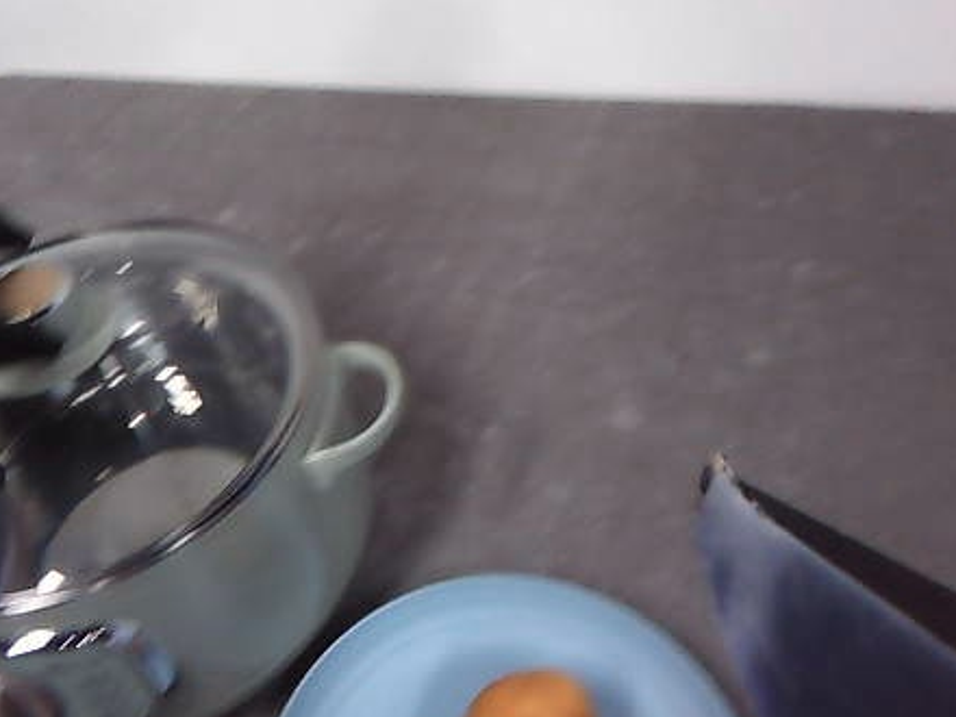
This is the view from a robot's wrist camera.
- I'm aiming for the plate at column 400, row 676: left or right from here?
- right
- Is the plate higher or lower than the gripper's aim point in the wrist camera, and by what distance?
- down: 254 millimetres
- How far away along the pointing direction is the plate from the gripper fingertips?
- 247 millimetres
